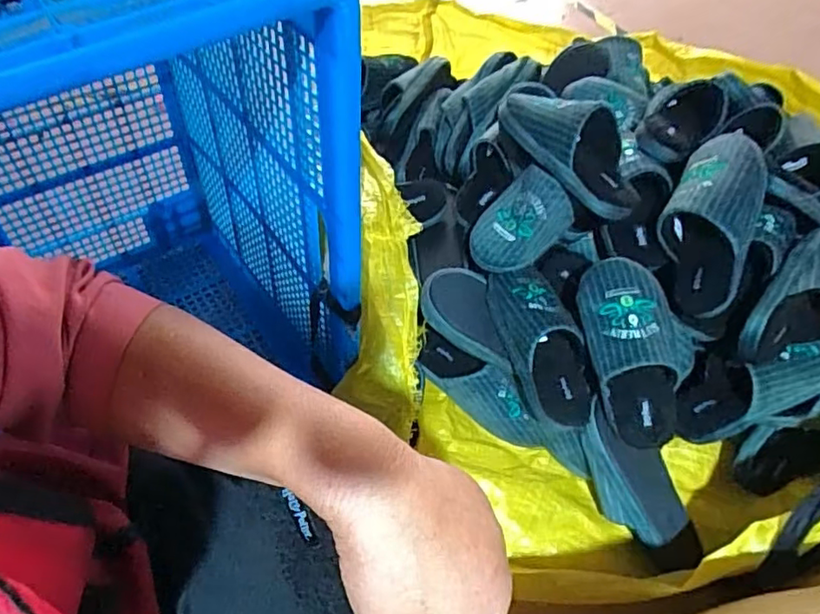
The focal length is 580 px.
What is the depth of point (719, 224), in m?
0.744
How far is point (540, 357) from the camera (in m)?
0.778
